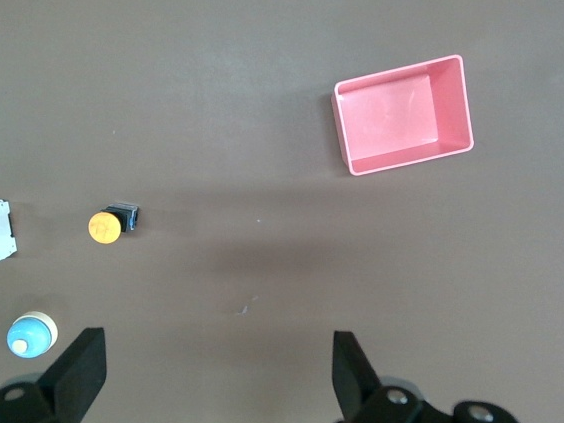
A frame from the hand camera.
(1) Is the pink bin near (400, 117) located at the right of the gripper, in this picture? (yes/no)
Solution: yes
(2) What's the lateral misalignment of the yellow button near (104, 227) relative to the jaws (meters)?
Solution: left 0.159m
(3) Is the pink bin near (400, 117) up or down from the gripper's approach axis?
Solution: up
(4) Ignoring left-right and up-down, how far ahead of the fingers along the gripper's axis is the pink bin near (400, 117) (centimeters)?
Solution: 35.7cm
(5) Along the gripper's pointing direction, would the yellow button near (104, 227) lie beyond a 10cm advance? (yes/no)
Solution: yes
